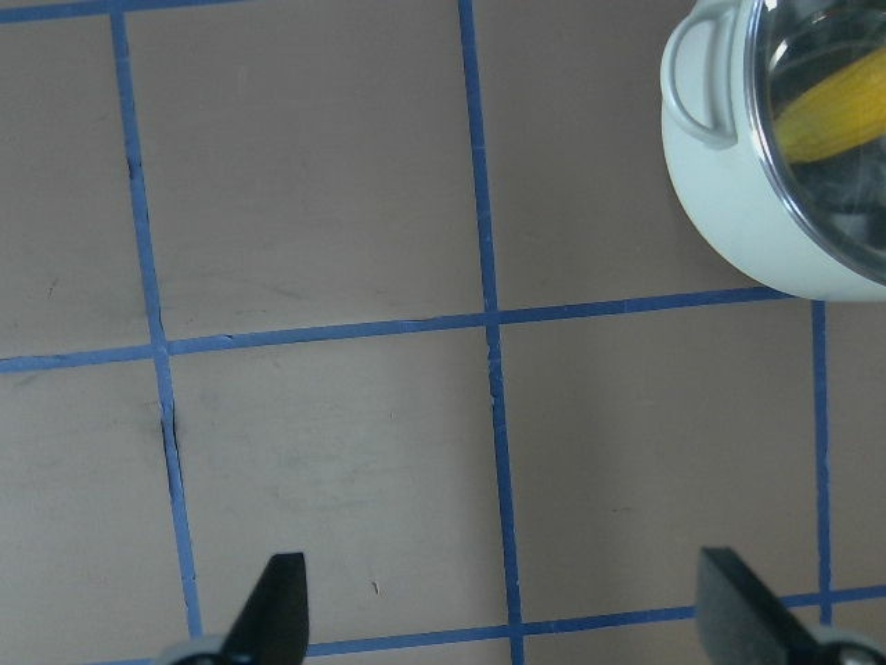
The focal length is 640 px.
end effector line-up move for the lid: 23 cm to the right, 21 cm up
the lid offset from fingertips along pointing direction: 27 cm
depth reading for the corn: 37 cm
